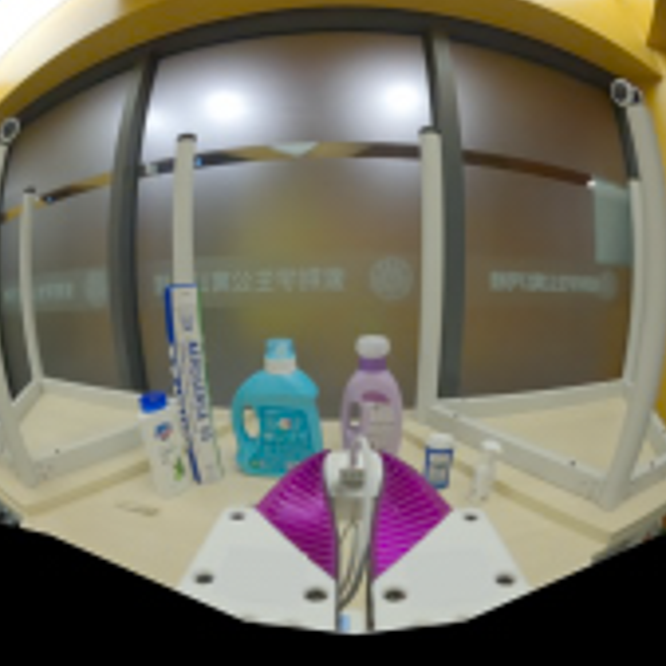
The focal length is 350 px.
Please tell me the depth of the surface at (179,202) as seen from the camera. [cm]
Roughly 72.9 centimeters from the viewpoint.

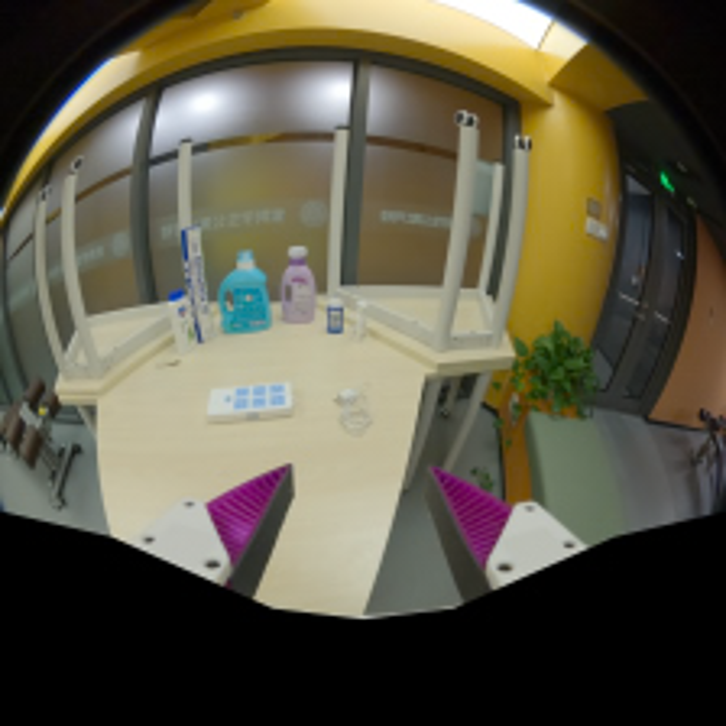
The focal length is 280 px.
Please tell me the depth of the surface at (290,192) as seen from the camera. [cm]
Roughly 102.3 centimeters from the viewpoint.

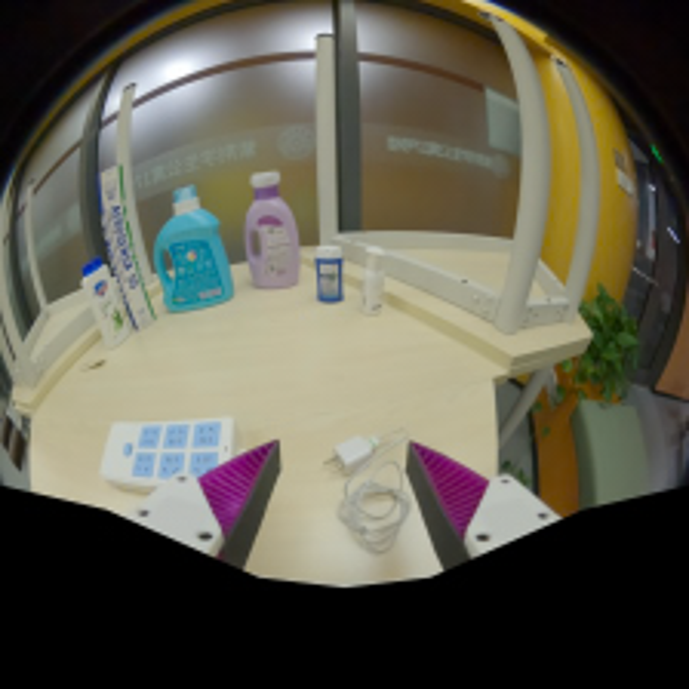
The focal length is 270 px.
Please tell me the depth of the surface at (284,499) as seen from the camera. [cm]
Roughly 23.6 centimeters from the viewpoint.

